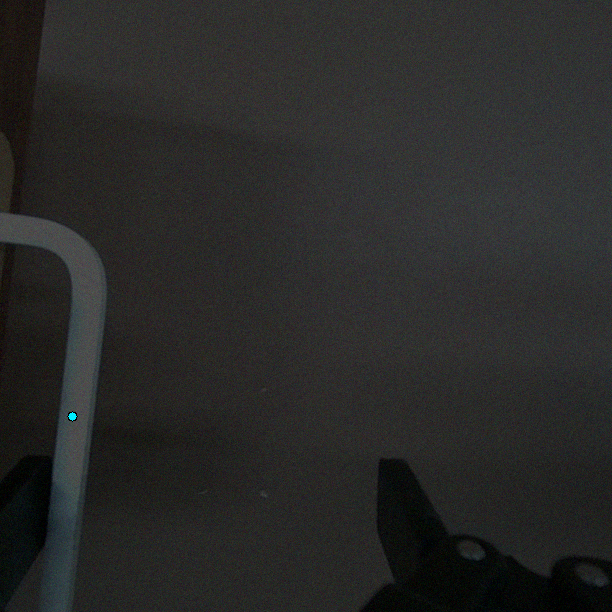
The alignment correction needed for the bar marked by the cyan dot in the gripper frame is 3.4cm to the left and 3.2cm up.
